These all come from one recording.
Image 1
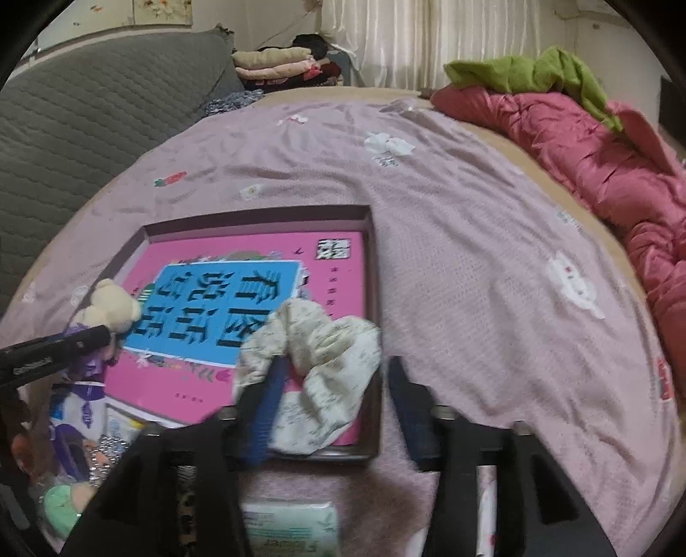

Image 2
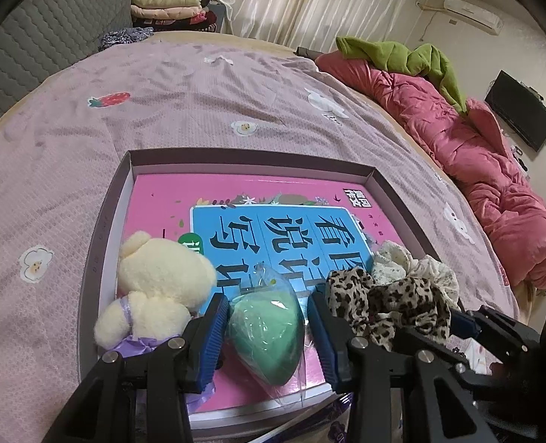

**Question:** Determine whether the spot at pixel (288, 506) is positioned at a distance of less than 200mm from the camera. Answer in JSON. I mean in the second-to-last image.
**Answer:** {"answer": true}

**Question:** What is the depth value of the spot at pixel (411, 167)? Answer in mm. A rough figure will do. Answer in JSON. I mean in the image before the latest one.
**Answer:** {"answer_mm": 362}

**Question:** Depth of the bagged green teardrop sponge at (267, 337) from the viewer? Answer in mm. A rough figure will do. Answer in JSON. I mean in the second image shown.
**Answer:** {"answer_mm": 100}

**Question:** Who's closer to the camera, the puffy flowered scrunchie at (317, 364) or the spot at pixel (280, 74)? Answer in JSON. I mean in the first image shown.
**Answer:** {"answer": "puffy flowered scrunchie at (317, 364)"}

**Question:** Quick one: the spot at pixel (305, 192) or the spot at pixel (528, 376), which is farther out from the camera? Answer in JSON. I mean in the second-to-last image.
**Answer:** {"answer": "spot at pixel (305, 192)"}

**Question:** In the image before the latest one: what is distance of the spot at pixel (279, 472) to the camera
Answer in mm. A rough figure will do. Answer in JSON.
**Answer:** {"answer_mm": 125}

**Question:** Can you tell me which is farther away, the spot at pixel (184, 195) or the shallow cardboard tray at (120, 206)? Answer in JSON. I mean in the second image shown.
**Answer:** {"answer": "spot at pixel (184, 195)"}

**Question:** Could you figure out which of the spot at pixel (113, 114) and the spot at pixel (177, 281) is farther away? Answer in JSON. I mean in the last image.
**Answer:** {"answer": "spot at pixel (113, 114)"}

